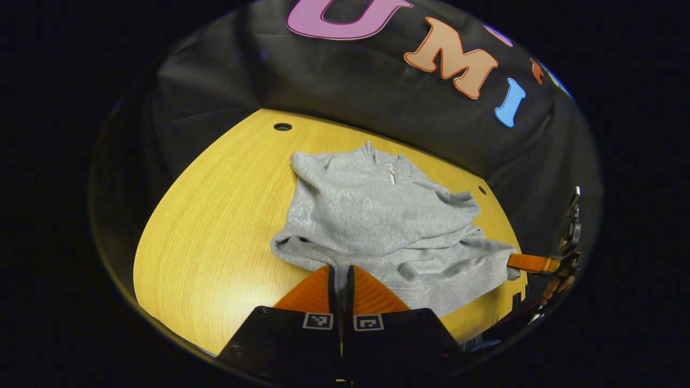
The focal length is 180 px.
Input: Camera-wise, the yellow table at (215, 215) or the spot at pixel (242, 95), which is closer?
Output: The yellow table at (215, 215) is closer to the camera.
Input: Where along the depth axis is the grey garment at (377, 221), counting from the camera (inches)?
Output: 9.4 in, roughly.
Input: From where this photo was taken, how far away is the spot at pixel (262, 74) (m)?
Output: It's roughly 0.317 m from the lens.
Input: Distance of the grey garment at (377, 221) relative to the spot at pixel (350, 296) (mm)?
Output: It comes to 157 mm.
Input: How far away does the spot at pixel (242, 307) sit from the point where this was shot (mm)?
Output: Its depth is about 144 mm.
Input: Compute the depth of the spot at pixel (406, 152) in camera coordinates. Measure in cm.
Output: I'd estimate 53.7 cm.
